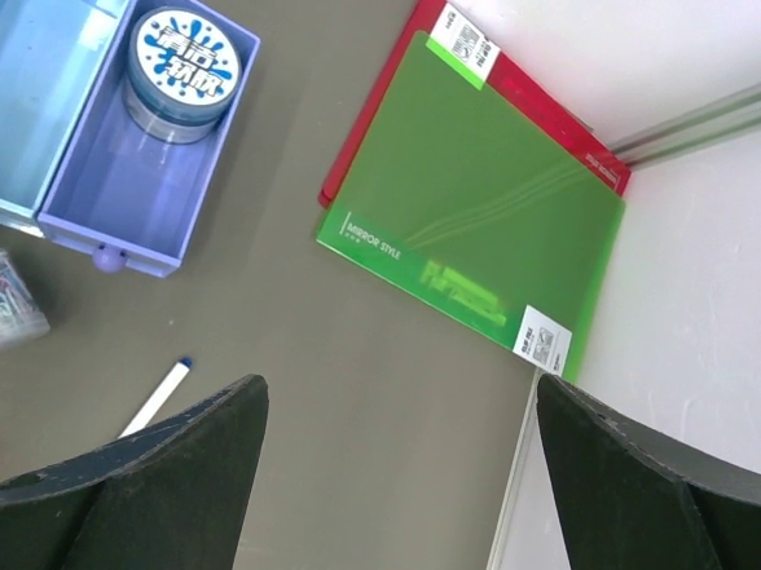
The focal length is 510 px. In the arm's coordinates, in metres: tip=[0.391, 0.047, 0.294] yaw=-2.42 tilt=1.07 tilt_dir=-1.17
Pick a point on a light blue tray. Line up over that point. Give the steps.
Light blue tray: pixel (56, 42)
Going straight down, the gripper lands at: (223, 375)
Gap right in the image ~ -0.120 m
Gap up in the image ~ 0.224 m
Image right, in the arm's axes = (cos(yaw), sin(yaw)) = (cos(-2.42), sin(-2.42)) = (-0.751, -0.661)
Image up, in the arm's axes = (-sin(yaw), cos(yaw)) = (0.661, -0.751)
Move = gap right * image right + gap up * image up = -0.120 * (-0.751, -0.661) + 0.224 * (0.661, -0.751) = (0.238, -0.089) m
Target = tip + move = (0.391, 0.047) + (0.238, -0.089) = (0.629, -0.042) m
Length of the move = sqrt(0.238**2 + (-0.089)**2) = 0.254 m
Lined up before moving (within 0.02 m)? 0.254 >= 0.02, so no
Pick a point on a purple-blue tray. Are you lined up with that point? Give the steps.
Purple-blue tray: pixel (124, 199)
Going straight down, the gripper lands at: (223, 375)
Gap right in the image ~ -0.074 m
Gap up in the image ~ 0.124 m
Image right, in the arm's axes = (cos(yaw), sin(yaw)) = (cos(-2.42), sin(-2.42)) = (-0.751, -0.661)
Image up, in the arm's axes = (-sin(yaw), cos(yaw)) = (0.661, -0.751)
Move = gap right * image right + gap up * image up = -0.074 * (-0.751, -0.661) + 0.124 * (0.661, -0.751) = (0.138, -0.044) m
Target = tip + move = (0.391, 0.047) + (0.138, -0.044) = (0.529, 0.003) m
Length of the move = sqrt(0.138**2 + (-0.044)**2) = 0.145 m
Lined up (within 0.02 m)? 0.145 >= 0.02, so no
